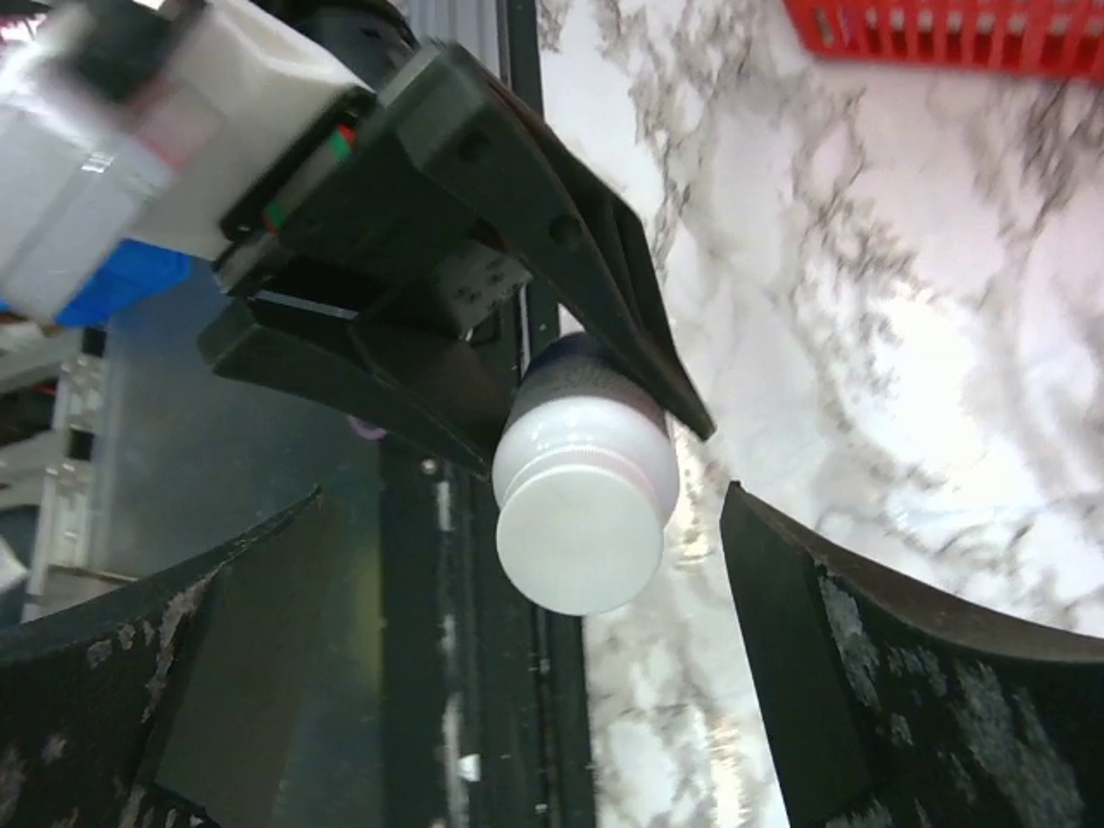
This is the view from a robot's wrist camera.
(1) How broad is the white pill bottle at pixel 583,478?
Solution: 4.8 cm
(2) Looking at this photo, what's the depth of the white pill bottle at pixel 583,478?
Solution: 15.4 cm
